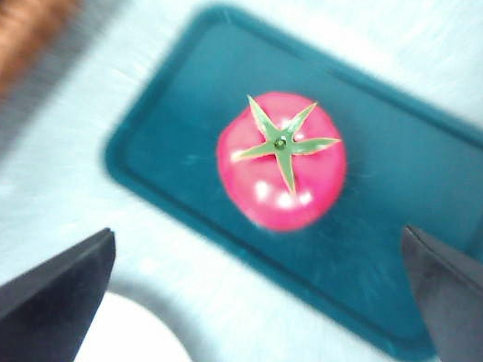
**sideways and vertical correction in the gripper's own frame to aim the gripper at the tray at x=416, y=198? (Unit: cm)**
Right: 10.6 cm and down: 6.5 cm

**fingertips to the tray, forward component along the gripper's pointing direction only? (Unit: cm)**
14.1 cm

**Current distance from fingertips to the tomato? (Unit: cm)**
10.0 cm

